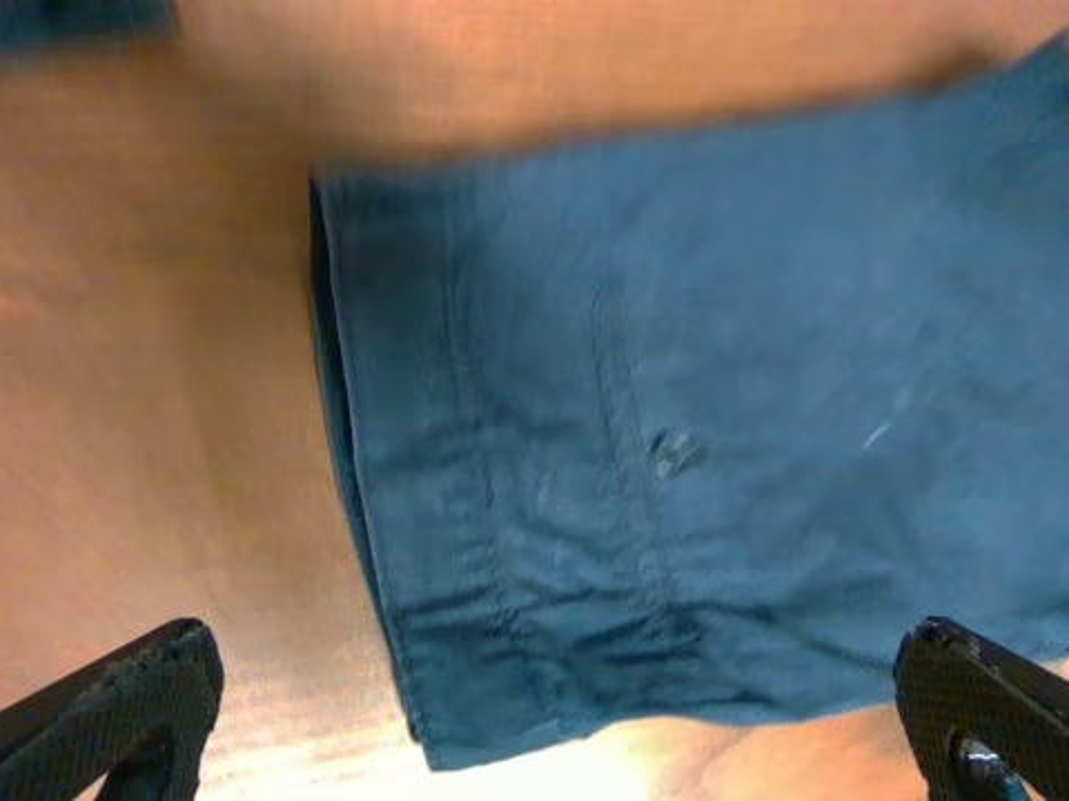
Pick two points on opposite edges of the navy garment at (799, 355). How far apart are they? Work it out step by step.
True size ≈ 23.7 cm
Edges: (755, 123), (865, 704)
Apparent size = sqrt((865 - 755)^2 + (704 - 123)^2) = 591 px
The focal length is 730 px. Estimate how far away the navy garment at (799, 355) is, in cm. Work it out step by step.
Distance from the camera = focal length * true size / apparent size = 730 * 23.7 / 591 = 29.3 cm
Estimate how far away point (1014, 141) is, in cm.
34.7
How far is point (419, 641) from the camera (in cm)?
23.0
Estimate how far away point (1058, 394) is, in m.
0.354
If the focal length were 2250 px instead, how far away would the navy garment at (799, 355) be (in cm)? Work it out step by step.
Distance from the camera = focal length * true size / apparent size = 2250 * 23.7 / 591 = 90.2 cm
